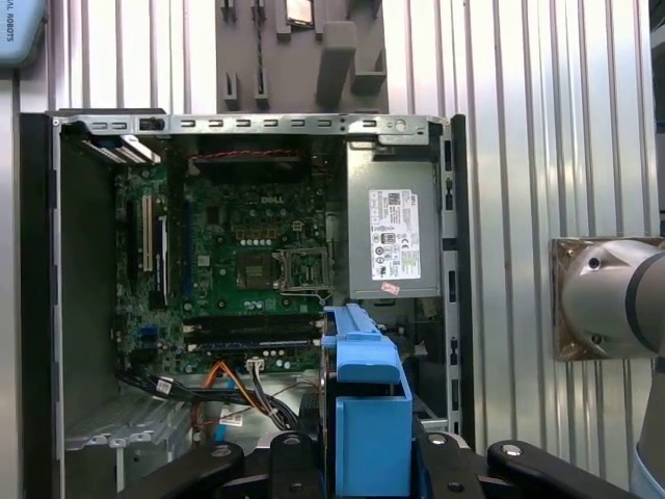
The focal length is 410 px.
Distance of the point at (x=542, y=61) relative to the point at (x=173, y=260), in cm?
Straight-line distance, the point at (x=173, y=260) to the point at (x=542, y=61): 53.0cm.
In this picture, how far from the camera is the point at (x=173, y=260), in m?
From the viewpoint of this photo, the point at (x=173, y=260) is 0.416m away.
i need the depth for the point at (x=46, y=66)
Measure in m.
Looking through the camera, the point at (x=46, y=66) is about 0.491m away.
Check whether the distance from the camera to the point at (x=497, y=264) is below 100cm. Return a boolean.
true
